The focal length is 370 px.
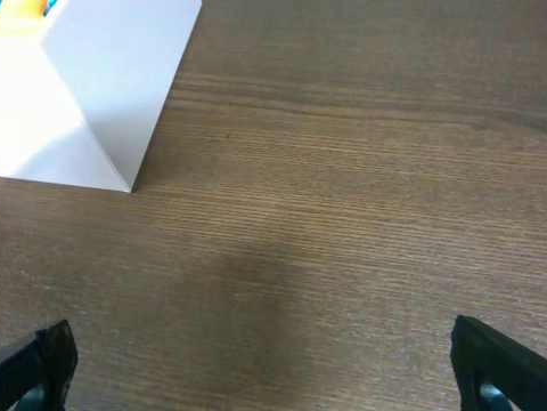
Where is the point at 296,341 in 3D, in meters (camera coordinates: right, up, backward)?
(0.011, -0.065, -0.177)

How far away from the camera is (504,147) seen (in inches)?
9.12

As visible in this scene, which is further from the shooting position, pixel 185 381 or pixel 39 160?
pixel 39 160

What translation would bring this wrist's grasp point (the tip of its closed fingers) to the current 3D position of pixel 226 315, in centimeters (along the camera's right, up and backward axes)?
(-1.8, -2.0, -8.9)

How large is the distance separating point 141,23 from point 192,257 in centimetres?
13.4

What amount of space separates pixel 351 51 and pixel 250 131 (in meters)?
0.105

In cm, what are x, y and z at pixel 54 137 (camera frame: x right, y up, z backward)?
(-11.1, 3.4, -18.0)

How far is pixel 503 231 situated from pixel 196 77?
8.62 inches

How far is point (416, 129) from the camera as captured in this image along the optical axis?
24.0 centimetres

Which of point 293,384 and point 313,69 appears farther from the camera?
point 313,69

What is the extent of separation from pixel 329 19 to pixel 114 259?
0.242 m

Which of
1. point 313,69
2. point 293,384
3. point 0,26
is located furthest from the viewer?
point 313,69

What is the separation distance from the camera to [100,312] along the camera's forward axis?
0.185 metres

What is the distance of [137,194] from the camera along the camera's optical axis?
21.9cm

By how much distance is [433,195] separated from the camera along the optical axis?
216 mm

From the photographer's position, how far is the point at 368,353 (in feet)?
0.574

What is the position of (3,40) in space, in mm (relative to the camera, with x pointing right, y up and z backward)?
(-100, 61, -130)

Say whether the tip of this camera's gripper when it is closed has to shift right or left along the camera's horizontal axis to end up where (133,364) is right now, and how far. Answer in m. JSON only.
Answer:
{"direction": "left", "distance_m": 0.061}

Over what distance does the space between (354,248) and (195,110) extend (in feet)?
0.461

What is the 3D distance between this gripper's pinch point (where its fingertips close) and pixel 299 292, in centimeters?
9.7

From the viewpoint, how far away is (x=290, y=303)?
0.187 meters

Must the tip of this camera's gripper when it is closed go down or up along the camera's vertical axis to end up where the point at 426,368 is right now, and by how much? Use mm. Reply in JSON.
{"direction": "down", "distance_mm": 40}

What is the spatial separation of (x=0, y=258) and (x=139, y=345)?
100 mm

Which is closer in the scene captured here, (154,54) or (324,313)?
(324,313)

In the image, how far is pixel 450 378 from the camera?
0.557 feet

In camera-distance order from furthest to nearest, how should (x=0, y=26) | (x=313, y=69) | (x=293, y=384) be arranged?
(x=313, y=69), (x=0, y=26), (x=293, y=384)

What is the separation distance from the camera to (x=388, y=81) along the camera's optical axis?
261mm
